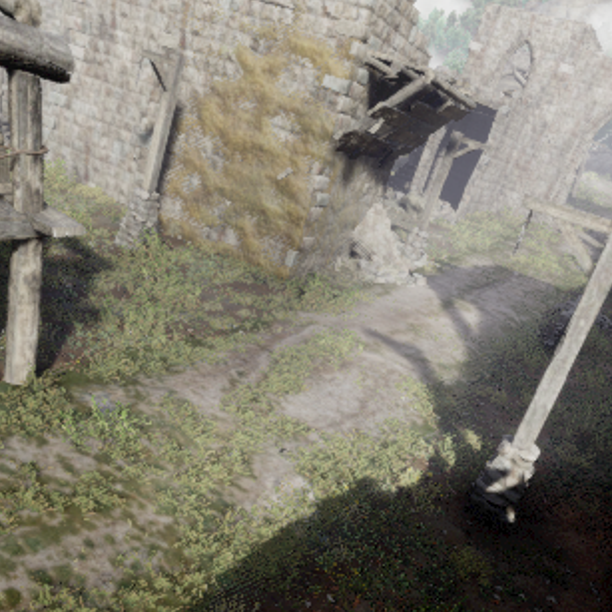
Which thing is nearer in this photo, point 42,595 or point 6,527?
point 42,595

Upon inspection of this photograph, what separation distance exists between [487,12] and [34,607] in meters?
39.9

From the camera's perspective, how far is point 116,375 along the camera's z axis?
10172 mm

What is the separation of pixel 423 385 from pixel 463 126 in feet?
94.0

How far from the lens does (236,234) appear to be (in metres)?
18.8

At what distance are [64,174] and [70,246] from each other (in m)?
6.67

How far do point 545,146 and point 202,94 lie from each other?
25.2 metres

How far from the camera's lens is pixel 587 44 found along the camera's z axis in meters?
35.7

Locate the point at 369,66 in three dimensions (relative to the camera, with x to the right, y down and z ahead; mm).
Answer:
(1684, -6317, 17537)

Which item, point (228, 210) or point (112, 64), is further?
point (112, 64)

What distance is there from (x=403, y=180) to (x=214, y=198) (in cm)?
2523

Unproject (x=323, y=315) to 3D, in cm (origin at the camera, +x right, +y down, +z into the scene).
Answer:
(44, 29, 1617)

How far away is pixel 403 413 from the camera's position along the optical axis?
12.2 meters

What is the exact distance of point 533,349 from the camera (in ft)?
60.7

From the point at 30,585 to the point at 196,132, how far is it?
1500 cm

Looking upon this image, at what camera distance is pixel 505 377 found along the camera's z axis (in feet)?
51.6

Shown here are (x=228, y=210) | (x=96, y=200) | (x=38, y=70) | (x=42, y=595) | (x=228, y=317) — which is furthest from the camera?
(x=96, y=200)

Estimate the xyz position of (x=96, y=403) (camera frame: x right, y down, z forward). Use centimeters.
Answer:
(-316, 149, 946)

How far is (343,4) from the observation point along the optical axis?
1655 centimetres

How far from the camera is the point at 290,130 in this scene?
57.8 ft

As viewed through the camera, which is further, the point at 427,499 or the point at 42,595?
the point at 427,499

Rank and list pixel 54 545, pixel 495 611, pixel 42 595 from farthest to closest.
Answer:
pixel 495 611, pixel 54 545, pixel 42 595

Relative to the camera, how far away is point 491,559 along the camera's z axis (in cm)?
885
